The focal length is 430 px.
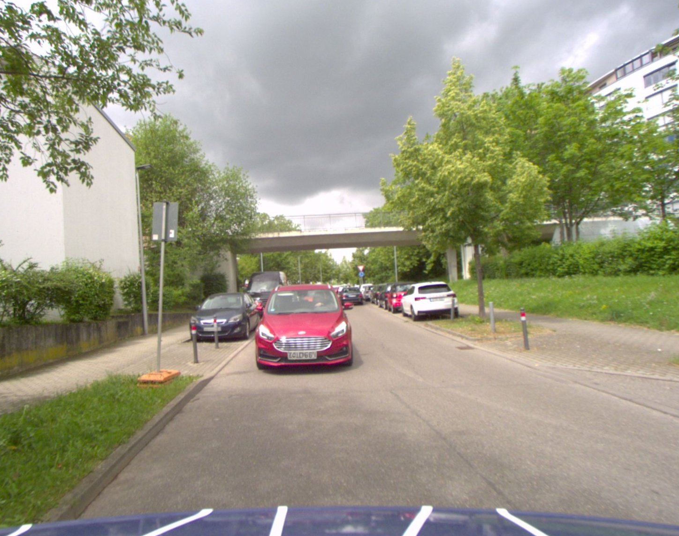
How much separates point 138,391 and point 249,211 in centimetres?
2339

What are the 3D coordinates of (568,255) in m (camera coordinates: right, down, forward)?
(9.53, -0.48, 19.69)

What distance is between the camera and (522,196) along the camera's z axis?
12026 mm

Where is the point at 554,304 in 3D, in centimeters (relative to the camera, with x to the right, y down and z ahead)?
(730, 131, 1595)

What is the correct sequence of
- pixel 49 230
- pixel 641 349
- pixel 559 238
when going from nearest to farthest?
pixel 641 349 → pixel 49 230 → pixel 559 238

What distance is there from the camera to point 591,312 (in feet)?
45.0

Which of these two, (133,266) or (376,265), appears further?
(376,265)

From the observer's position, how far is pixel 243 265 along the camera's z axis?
41.3 m

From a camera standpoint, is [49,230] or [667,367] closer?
[667,367]

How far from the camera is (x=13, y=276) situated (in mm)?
8597

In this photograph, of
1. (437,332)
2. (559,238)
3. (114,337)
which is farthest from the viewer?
(559,238)

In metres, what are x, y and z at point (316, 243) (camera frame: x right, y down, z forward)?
(-2.09, -1.87, 33.80)

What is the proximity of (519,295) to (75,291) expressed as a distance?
17.0m

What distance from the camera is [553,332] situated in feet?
40.0

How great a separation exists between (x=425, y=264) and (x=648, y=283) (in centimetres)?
4314

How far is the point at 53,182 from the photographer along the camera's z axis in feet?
13.4

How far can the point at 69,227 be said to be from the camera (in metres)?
12.1

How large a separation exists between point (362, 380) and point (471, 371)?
2.18 metres

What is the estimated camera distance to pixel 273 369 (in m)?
7.26

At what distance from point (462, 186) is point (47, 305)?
10.7 m

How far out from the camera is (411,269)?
57.2 m

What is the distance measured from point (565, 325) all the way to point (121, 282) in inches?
566

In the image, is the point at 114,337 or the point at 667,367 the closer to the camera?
the point at 667,367
